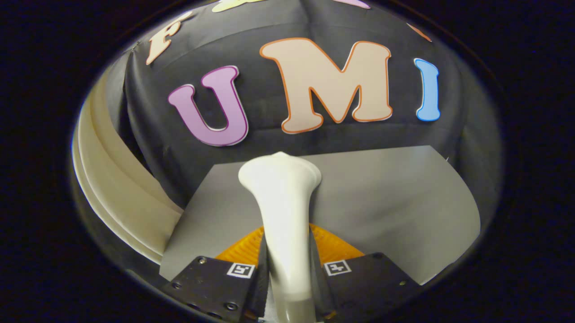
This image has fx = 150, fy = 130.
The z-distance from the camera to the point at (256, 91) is 34 centimetres.
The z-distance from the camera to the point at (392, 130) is 39 centimetres.
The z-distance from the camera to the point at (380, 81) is 28 centimetres.
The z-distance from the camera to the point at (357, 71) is 27 centimetres.
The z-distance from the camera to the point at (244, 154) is 50 centimetres.
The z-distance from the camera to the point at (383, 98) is 32 centimetres.
